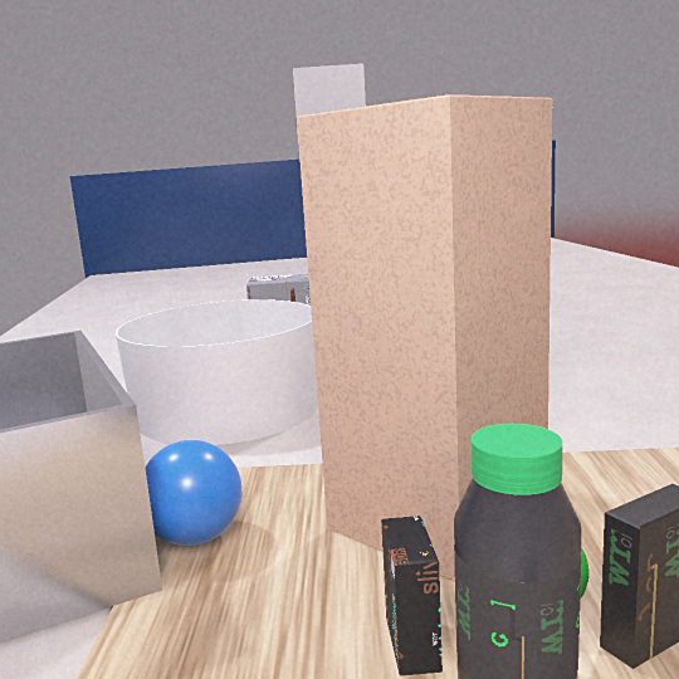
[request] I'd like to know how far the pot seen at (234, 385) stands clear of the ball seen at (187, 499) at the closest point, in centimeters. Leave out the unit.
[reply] 11.0
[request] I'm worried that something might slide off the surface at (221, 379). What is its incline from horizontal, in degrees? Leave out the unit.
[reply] 87
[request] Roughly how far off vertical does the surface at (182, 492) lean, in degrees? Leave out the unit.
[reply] 26
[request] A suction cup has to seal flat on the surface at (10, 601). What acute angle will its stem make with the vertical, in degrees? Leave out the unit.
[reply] 90
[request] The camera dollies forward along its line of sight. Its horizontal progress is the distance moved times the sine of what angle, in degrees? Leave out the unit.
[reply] 76
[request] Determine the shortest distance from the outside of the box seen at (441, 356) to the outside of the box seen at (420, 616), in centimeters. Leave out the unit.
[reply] 3.0
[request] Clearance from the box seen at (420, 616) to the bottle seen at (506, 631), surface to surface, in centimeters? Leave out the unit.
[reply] 0.6
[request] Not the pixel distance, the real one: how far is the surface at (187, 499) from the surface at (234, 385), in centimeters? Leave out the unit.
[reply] 16.7
